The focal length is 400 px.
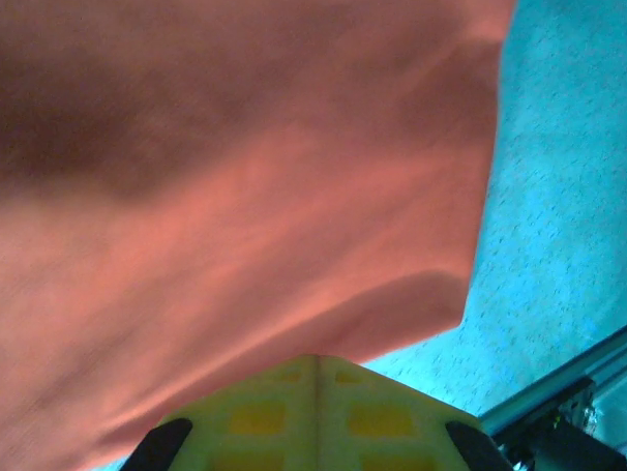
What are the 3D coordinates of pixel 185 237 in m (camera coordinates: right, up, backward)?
(-0.050, -0.001, -0.158)

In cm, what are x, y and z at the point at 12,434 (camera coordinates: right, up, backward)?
(-10.9, -7.2, -14.5)

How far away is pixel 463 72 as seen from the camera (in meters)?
0.210

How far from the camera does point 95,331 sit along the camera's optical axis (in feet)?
0.500

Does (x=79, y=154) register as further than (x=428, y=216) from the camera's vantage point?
No

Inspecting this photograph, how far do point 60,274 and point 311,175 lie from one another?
4.10 inches

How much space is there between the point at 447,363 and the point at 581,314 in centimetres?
20.0

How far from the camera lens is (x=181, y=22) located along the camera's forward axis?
138mm

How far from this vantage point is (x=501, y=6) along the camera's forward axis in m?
0.213

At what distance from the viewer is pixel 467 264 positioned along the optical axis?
266 millimetres

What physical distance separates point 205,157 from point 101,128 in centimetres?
3.6

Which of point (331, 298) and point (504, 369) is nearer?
point (331, 298)

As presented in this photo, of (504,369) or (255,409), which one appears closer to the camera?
(255,409)

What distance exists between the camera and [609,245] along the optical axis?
39.4 cm

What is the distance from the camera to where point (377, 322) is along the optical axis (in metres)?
0.235

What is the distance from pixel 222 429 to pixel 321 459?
0.018m

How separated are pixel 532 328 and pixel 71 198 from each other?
0.358 m

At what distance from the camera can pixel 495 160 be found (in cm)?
26.2

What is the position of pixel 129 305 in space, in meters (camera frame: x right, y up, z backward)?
(-0.072, -0.027, -0.157)

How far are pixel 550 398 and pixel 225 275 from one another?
38.3 cm

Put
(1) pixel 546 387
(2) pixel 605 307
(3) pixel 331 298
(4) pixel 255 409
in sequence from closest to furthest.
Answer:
(4) pixel 255 409 < (3) pixel 331 298 < (1) pixel 546 387 < (2) pixel 605 307

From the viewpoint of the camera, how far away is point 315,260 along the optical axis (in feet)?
0.654

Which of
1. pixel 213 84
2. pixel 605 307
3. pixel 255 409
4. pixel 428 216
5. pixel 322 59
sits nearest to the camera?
pixel 255 409
